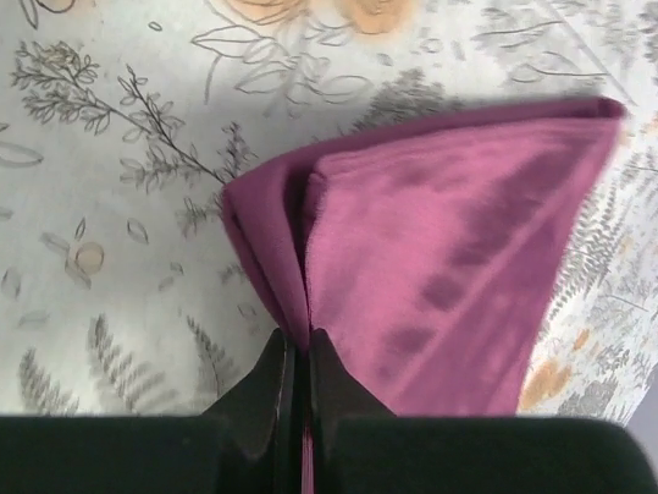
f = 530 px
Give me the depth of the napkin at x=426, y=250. Estimated at 224 mm.
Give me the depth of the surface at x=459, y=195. Estimated at 224 mm.
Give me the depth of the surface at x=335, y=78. Estimated at 165 mm.
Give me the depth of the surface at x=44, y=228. Estimated at 126 mm.
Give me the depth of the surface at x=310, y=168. Estimated at 165 mm.
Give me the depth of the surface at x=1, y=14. Estimated at 105 mm.
